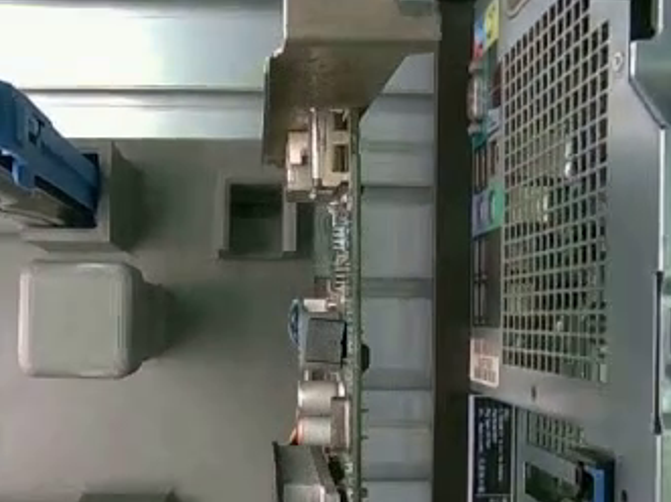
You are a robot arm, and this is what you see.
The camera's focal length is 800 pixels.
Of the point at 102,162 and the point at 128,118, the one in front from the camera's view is the point at 102,162.
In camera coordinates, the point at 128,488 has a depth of 32.2 cm.
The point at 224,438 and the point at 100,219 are 10.5 cm apart.
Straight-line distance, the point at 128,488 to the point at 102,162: 13.5 cm.
